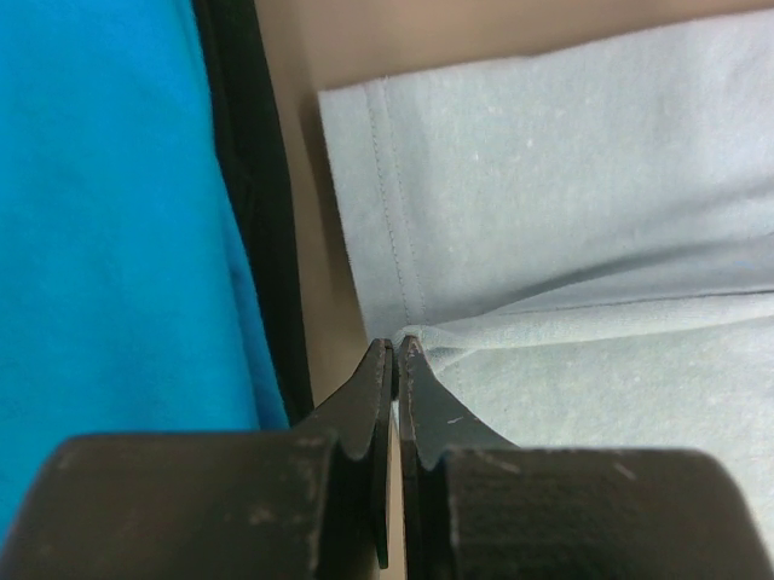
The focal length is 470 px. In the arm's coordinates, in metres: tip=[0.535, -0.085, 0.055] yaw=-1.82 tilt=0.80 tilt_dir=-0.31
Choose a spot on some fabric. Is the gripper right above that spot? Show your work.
Fabric: at (133, 329)
Going straight down, the gripper lands at: (392, 338)
Error right in the picture ≈ -0.061 m
Error up in the picture ≈ 0.014 m
Picture right, in the arm's axes = (cos(yaw), sin(yaw)) = (cos(-1.82), sin(-1.82)) = (-0.247, -0.969)
Picture up, in the arm's axes = (-sin(yaw), cos(yaw)) = (0.969, -0.247)
Move = error right × picture right + error up × picture up = -0.061 × (-0.247, -0.969) + 0.014 × (0.969, -0.247) = (0.029, 0.056) m
Goal = tip + move = (0.535, -0.085) + (0.029, 0.056) = (0.564, -0.029) m
Length of the move = √(0.029² + 0.056²) = 0.063 m
Lined up (within 0.02 m)? 0.063 ≥ 0.02, so no
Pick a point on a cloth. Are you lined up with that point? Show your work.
Cloth: at (558, 216)
Going straight down, the gripper lands at: (392, 338)
Error right in the picture ≈ 0.059 m
Error up in the picture ≈ 0.044 m
Picture right, in the arm's axes = (cos(yaw), sin(yaw)) = (cos(-1.82), sin(-1.82)) = (-0.247, -0.969)
Picture up, in the arm's axes = (-sin(yaw), cos(yaw)) = (0.969, -0.247)
Move = error right × picture right + error up × picture up = 0.059 × (-0.247, -0.969) + 0.044 × (0.969, -0.247) = (0.028, -0.068) m
Goal = tip + move = (0.535, -0.085) + (0.028, -0.068) = (0.563, -0.153) m
Length of the move = √(0.028² + (-0.068)²) = 0.074 m
Lined up (within 0.02 m)? 0.074 ≥ 0.02, so no
